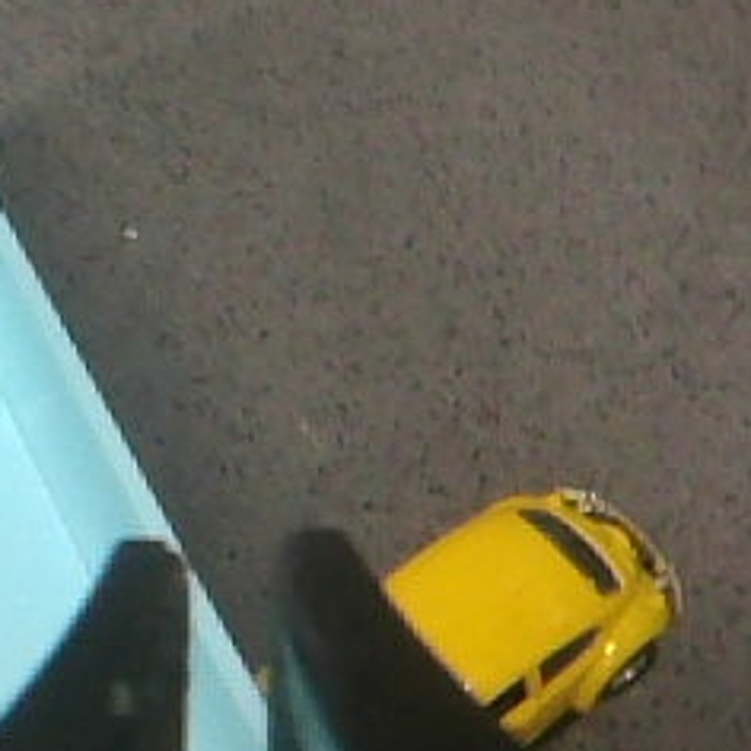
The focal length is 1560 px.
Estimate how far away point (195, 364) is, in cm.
42.1
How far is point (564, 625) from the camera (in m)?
0.329
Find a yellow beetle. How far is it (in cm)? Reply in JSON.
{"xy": [545, 603], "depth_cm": 33.1}
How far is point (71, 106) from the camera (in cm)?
48.6
